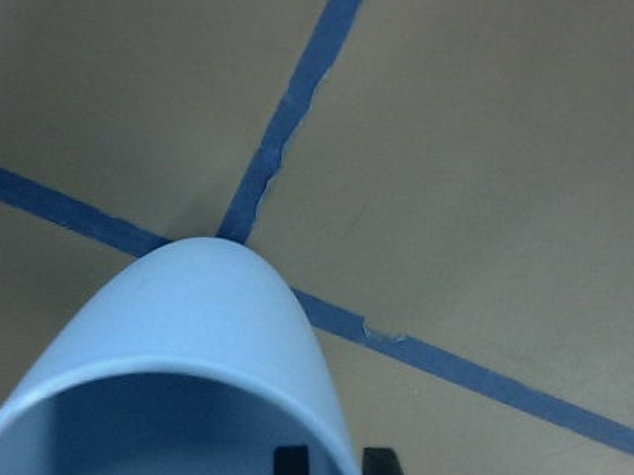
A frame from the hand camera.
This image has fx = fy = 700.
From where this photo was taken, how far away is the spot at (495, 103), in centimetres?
Roughly 22.5cm
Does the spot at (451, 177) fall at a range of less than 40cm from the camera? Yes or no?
Yes
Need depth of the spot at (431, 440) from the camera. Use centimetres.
Roughly 26.0cm
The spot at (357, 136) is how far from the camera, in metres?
Roughly 0.221m
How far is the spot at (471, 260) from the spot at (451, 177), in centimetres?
Roughly 3.0cm
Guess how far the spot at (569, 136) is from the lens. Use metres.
Roughly 0.233m
